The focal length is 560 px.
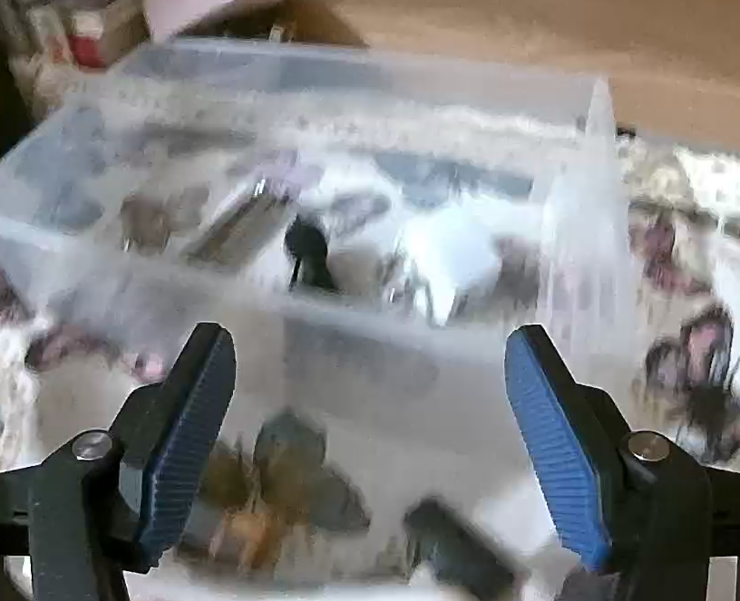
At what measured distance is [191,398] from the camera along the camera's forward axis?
9.0 cm

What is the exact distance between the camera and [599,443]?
0.080m

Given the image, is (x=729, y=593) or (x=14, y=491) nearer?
(x=14, y=491)

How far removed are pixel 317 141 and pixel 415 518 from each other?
23.0 cm

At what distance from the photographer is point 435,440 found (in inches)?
8.11

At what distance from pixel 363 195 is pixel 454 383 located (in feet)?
0.412

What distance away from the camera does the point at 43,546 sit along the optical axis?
0.057 metres

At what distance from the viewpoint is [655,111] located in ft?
1.107

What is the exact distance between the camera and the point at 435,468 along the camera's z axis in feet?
0.652

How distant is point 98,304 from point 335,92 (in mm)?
177

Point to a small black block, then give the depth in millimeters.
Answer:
(460, 543), 179 millimeters

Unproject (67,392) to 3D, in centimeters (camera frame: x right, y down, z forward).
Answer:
(-13.1, 4.5, 21.9)

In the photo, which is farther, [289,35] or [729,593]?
[289,35]

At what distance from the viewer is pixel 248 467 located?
0.658 feet

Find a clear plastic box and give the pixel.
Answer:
(310, 179)

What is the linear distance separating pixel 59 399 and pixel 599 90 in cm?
28.0

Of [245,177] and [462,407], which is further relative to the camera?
[245,177]

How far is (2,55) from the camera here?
0.981ft

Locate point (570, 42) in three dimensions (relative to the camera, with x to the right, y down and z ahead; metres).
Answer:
(0.134, -0.166, 0.323)
